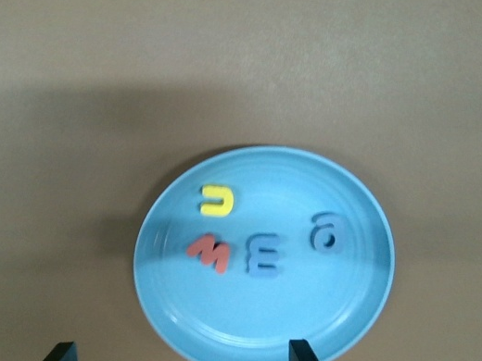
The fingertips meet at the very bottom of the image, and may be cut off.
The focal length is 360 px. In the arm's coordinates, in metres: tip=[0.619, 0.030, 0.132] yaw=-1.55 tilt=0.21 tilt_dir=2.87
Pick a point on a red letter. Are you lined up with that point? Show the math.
Red letter: pixel (212, 255)
Where the gripper would land: (201, 240)
Offset right in the picture ≈ 0.009 m
Offset up in the picture ≈ -0.012 m
Picture right, in the arm's axes = (cos(yaw), sin(yaw)) = (cos(-1.55), sin(-1.55)) = (0.021, -1.000)
Picture up, in the arm's axes = (-sin(yaw), cos(yaw)) = (1.000, 0.021)
Move = offset right × picture right + offset up × picture up = 0.009 × (0.021, -1.000) + (-0.012) × (1.000, 0.021) = (-0.012, -0.009) m
Goal = tip + move = (0.619, 0.030) + (-0.012, -0.009) = (0.607, 0.021) m
Distance to move = √((-0.012)² + (-0.009)²) = 0.015 m
Lined up (within 0.02 m)? 0.015 < 0.02, so yes
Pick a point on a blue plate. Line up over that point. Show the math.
Blue plate: pixel (297, 232)
Where the gripper would land: (201, 240)
Offset right in the picture ≈ 0.075 m
Offset up in the picture ≈ 0.004 m
Picture right, in the arm's axes = (cos(yaw), sin(yaw)) = (cos(-1.55), sin(-1.55)) = (0.021, -1.000)
Picture up, in the arm's axes = (-sin(yaw), cos(yaw)) = (1.000, 0.021)
Move = offset right × picture right + offset up × picture up = 0.075 × (0.021, -1.000) + 0.004 × (1.000, 0.021) = (0.006, -0.075) m
Goal = tip + move = (0.619, 0.030) + (0.006, -0.075) = (0.625, -0.045) m
Distance to move = √(0.006² + (-0.075)²) = 0.075 m
Lined up before moving (within 0.02 m)? 0.075 ≥ 0.02, so no
